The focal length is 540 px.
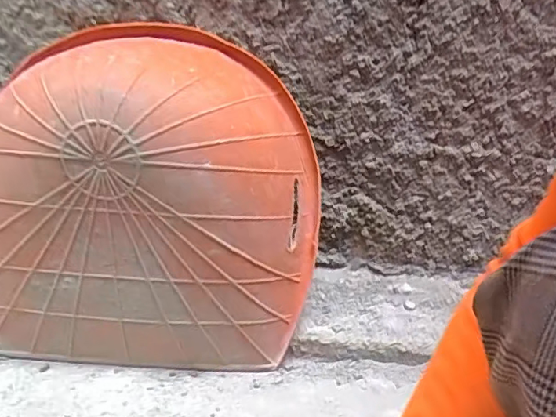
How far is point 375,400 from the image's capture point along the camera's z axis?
0.674 m

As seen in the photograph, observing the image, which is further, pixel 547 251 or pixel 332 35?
pixel 332 35

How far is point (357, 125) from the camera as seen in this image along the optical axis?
2.404 feet

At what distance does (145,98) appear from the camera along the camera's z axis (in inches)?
23.09

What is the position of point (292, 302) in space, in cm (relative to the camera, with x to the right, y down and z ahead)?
(2.0, 12.1, 70.0)

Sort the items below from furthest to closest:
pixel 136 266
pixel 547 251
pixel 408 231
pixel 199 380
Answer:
pixel 408 231 > pixel 199 380 > pixel 136 266 > pixel 547 251

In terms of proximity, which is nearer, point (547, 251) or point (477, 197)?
point (547, 251)

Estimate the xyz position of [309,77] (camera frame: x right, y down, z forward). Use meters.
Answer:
(0.042, -0.174, 0.722)

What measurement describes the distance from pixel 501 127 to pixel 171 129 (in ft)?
1.425

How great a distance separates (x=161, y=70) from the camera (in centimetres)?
61.1

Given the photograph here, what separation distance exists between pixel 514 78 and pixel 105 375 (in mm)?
648

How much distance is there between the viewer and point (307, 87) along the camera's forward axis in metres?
0.726

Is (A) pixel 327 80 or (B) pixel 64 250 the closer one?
(B) pixel 64 250

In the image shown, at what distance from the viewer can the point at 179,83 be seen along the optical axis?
0.601 metres

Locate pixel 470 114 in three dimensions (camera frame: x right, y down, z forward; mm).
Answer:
(260, -127, 710)

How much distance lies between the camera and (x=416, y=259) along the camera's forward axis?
2.636 feet

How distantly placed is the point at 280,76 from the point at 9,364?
0.506m

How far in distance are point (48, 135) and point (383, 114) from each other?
1.330ft

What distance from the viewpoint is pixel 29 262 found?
2.162 feet

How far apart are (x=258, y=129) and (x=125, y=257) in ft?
0.683

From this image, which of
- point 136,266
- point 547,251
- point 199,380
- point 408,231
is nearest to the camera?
point 547,251

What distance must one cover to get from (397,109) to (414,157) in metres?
0.072

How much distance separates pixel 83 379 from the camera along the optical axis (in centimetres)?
70.5
